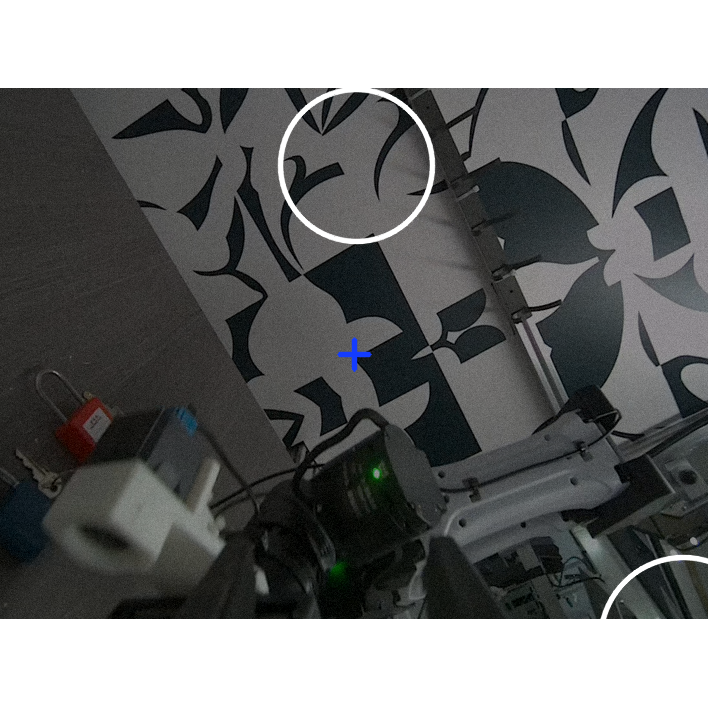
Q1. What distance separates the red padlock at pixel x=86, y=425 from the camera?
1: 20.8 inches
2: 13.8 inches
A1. 2

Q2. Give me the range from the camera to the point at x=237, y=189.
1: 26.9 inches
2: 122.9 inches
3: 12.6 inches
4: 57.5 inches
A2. 1

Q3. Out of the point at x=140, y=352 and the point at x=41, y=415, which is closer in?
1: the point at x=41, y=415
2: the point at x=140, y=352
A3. 1

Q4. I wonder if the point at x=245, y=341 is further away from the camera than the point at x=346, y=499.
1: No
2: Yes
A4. 2

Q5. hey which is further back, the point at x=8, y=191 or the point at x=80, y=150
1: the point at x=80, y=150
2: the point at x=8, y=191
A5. 1

